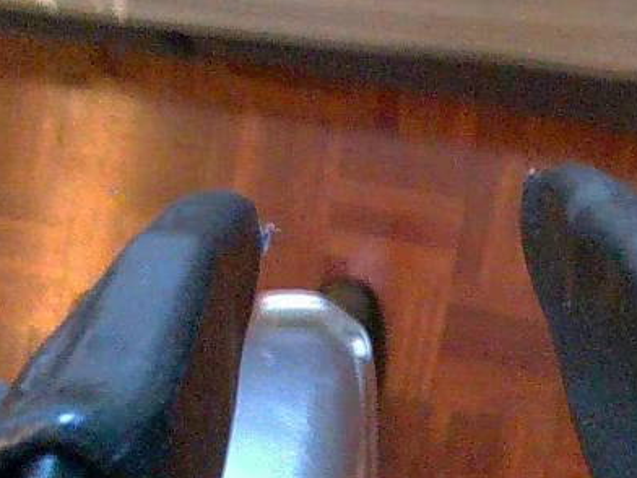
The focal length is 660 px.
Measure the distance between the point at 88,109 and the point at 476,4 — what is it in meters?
0.45

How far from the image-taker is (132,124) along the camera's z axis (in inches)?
26.16

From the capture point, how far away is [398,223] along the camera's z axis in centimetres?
63.2

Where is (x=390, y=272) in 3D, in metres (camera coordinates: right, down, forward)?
(0.070, 0.033, 0.636)

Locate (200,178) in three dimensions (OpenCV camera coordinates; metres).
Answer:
(-0.117, -0.060, 0.661)

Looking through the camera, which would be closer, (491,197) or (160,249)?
(160,249)

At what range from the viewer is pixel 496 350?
0.62 m

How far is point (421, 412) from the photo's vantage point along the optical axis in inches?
25.35

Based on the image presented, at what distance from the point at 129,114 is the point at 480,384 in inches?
17.20

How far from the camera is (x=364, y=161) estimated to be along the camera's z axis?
2.084 ft

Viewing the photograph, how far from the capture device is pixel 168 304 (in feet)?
0.21

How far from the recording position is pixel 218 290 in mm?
73

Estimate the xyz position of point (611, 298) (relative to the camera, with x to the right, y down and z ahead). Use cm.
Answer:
(3.2, 0.6, 6.7)

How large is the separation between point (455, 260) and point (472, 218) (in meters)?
0.04

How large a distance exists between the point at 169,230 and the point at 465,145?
0.57 meters

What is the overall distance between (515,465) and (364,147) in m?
0.35

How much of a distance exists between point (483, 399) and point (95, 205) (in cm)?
43.4

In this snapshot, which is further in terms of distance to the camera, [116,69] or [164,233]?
[116,69]

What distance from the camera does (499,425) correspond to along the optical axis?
2.049 feet

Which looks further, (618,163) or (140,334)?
(618,163)

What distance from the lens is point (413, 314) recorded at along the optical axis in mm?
634
